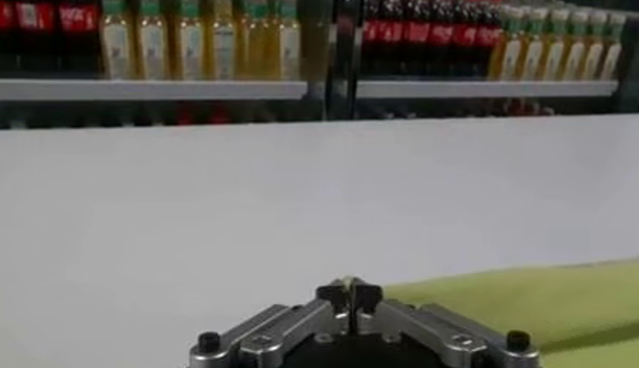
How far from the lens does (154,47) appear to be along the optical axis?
0.964 meters

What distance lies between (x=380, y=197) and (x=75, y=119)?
987 millimetres

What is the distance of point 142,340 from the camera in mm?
241

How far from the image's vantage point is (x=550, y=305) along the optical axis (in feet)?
0.876

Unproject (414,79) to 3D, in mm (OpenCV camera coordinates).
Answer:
(241, -262, 1174)

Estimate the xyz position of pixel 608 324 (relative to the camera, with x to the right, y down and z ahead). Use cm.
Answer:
(16.3, 7.9, 26.2)

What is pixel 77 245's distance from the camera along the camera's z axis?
309 mm

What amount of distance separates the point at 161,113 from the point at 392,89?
0.569 meters

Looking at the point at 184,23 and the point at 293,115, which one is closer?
the point at 184,23

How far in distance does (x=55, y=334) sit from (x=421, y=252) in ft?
0.768

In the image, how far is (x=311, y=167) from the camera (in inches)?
18.02

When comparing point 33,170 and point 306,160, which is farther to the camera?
point 306,160

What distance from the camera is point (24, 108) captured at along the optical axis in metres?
1.083

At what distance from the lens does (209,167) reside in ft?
1.432

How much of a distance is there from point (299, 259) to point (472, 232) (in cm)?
14.7

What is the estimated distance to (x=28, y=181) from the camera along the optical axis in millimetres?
380

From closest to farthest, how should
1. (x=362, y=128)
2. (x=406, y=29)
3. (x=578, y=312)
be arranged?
1. (x=578, y=312)
2. (x=362, y=128)
3. (x=406, y=29)

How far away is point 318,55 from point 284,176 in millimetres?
637

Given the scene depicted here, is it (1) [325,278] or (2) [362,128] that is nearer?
(1) [325,278]

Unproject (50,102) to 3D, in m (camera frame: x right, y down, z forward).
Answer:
(-0.636, -0.192, 1.093)

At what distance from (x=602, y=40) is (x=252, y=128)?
4.112ft

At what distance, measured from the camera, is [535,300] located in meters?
0.266

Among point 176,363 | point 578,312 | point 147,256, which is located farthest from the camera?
point 147,256
